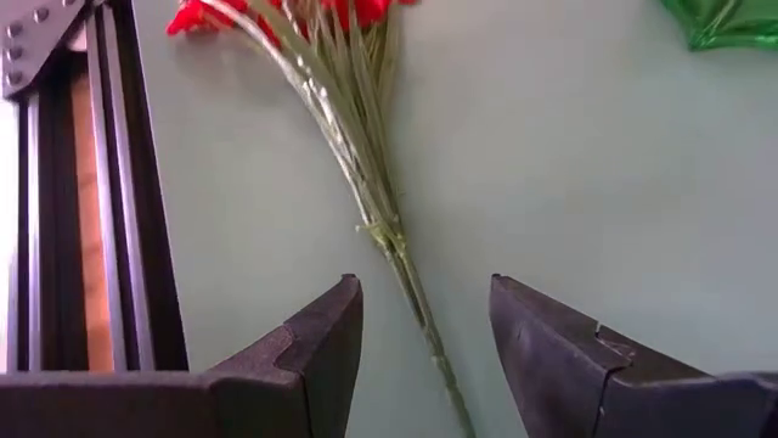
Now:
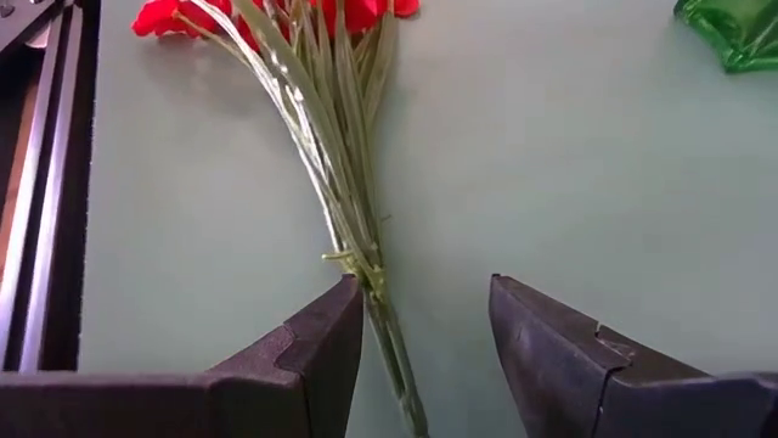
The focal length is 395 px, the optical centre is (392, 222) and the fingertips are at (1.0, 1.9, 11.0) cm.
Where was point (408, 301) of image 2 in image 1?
[426, 260]
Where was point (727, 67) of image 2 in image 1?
[691, 45]
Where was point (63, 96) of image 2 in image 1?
[117, 99]
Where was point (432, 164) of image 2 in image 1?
[440, 144]
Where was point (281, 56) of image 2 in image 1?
[305, 59]
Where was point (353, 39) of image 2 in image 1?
[363, 30]
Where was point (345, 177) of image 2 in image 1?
[369, 162]
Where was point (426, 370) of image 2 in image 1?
[444, 311]
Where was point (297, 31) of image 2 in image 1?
[315, 31]
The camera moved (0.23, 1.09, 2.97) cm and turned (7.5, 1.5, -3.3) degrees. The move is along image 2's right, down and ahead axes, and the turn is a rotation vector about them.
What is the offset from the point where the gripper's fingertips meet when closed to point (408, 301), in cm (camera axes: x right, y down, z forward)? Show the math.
Match in image 1: (426, 260)
Lens distortion: small
Without the rotation = (426, 260) rotated by (-7.5, -1.5, 3.3) degrees = (412, 315)
Parallax in y = 315 − 301 = 14 px
Pixels from centre = 315 − 222 = 93 px
Depth = (focal length × move down − pixels from centre × move ahead) / parallax = (395 × 1.09 − 93 × 2.97) / 14 = (430.55 − 276.21) / 14 = 154.34 / 14 = 11.0 cm
Right of the camera = (x − centre x) × depth / focal length = (408 − 392) × 11.0 / 395 = 0.4 cm
Down from the camera = (y − centre y) × depth / focal length = (301 − 222) × 11.0 / 395 = 2.2 cm
From the fingertips = (right, down, depth) − fingertips = (0.4, 2.2, 11.0) − (1.0, 1.9, 11.0) = (-0.6, 0.3, 0.0) cm
Between the fingers? yes
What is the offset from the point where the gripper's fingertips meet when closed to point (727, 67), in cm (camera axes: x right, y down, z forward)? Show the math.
Match in image 1: (691, 45)
Lens distortion: small
Without the rotation = (691, 45) rotated by (-7.5, -1.5, 3.3) degrees = (670, 122)
Parallax in x = 670 − 727 = -57 px
Pixels from centre = 670 − 392 = 278 px
Depth = (focal length × move right − pixels from centre × move ahead) / parallax = (395 × 0.23 − 278 × 2.97) / (-57) = (90.85 − 825.66) / (-57) = -734.81 / (-57) = 12.9 cm
Right of the camera ≈ 11.1 cm
Down from the camera ≈ -5.1 cm
From the fingertips = (right, down, depth) − fingertips = (11.1, -5.1, 12.9) − (1.0, 1.9, 11.0) = (10.1, -7.0, 1.9) cm
Between the fingers? no
